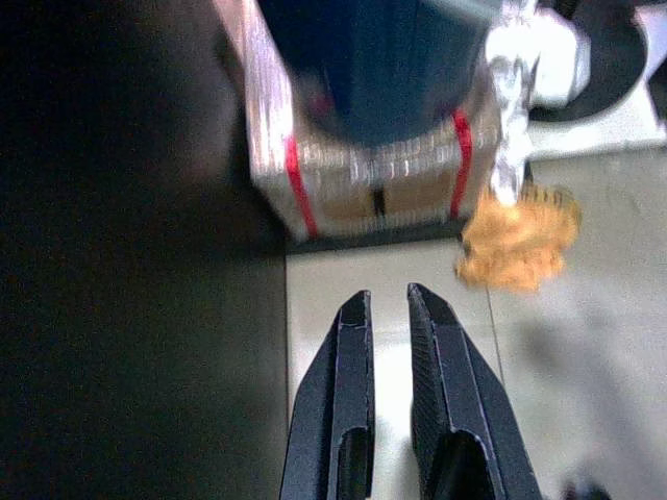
Query: Hey, how wide's the orange cloth?
Result: Around 18.8 cm, I'd say.
Query: I want to know how far the orange cloth is from the camera.
Result: About 70.3 cm.
